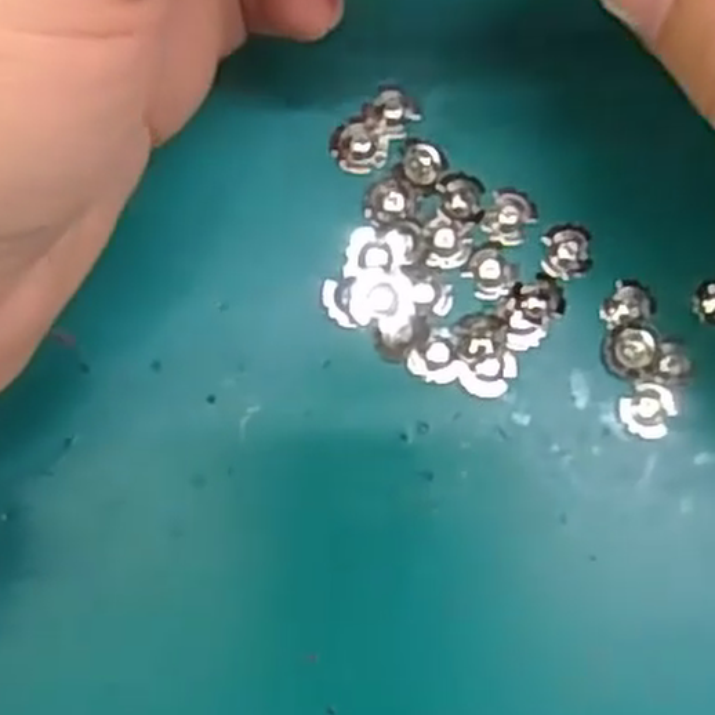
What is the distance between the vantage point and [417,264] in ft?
0.665

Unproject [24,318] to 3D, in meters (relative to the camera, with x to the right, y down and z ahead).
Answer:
(-0.046, -0.005, 0.151)

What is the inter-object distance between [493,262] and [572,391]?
28 millimetres

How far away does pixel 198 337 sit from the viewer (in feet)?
0.654

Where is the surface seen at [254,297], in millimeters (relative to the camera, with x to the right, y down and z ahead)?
(-19, -11, 201)

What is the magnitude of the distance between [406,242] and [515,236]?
0.069 feet

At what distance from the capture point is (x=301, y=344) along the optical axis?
201mm

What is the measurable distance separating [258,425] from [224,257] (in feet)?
0.103

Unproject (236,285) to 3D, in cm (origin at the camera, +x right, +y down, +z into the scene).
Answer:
(-2.2, -1.3, 20.1)

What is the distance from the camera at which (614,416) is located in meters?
0.202

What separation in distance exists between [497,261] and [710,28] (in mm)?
66

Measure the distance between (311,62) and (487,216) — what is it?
0.043 m

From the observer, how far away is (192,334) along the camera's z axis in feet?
0.654

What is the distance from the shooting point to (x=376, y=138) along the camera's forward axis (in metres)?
0.208

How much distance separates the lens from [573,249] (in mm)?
207

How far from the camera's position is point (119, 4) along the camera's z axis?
0.125 m

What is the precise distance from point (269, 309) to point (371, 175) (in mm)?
32

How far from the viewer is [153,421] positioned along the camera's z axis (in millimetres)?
197
